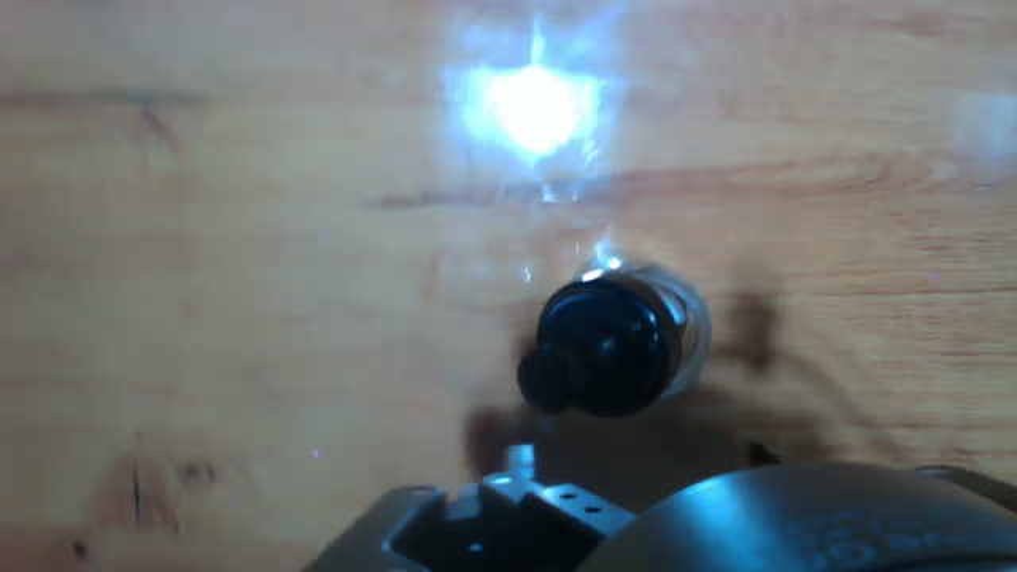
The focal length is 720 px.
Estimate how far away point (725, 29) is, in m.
0.41
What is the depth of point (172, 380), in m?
0.44
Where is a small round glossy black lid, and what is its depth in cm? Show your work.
Position in the image: (595, 367)
Edge pixels: (591, 411), (599, 278)
Apparent size = sqrt((599 - 591)**2 + (411 - 278)**2) = 133 px
Real size ~ 5.7 cm
Depth = focal length * real size / apparent size = 720 * 5.7 / 133 = 30.9 cm
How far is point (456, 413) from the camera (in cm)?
43.5
